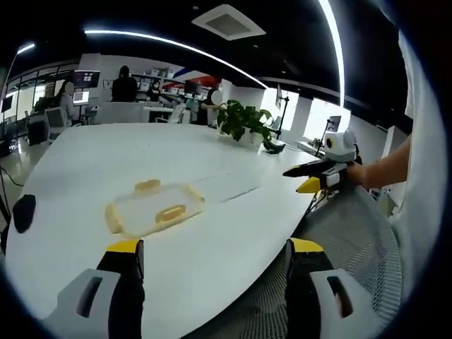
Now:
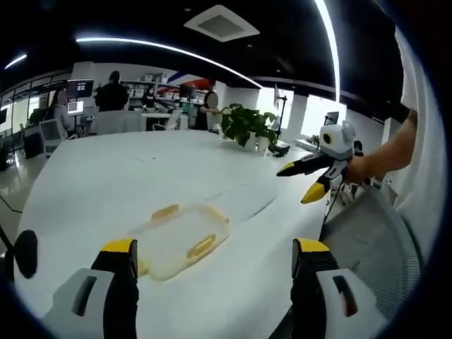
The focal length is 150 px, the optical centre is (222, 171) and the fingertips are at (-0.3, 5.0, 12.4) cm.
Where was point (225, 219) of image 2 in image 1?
[200, 197]
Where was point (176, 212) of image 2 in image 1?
[157, 187]
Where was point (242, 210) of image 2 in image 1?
[221, 193]
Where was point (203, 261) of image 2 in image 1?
[172, 228]
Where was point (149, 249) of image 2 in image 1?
[128, 214]
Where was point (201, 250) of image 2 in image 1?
[170, 217]
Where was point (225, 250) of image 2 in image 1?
[196, 222]
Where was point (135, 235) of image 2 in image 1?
[119, 202]
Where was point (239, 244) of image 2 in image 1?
[209, 220]
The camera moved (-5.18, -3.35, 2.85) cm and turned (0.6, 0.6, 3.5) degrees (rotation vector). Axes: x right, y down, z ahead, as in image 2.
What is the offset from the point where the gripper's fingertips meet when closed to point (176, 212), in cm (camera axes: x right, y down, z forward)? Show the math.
In image 1: (157, 187)
Lens distortion: too large to triangulate
Estimated depth ≈ 28.0 cm
Right of the camera ≈ -9.1 cm
Down from the camera ≈ 8.1 cm
From the fingertips = (right, down, depth) - fingertips = (-9.1, 8.1, 28.0) - (-0.3, 5.0, 12.4) = (-8.8, 3.1, 15.6) cm
Between the fingers? no
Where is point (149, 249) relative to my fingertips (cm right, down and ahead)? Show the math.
In image 1: (128, 214)
Lens distortion: too large to triangulate
Estimated depth ≈ 19.5 cm
Right of the camera ≈ -11.6 cm
Down from the camera ≈ 12.4 cm
From the fingertips = (right, down, depth) - fingertips = (-11.6, 12.4, 19.5) - (-0.3, 5.0, 12.4) = (-11.3, 7.4, 7.1) cm
Between the fingers? no
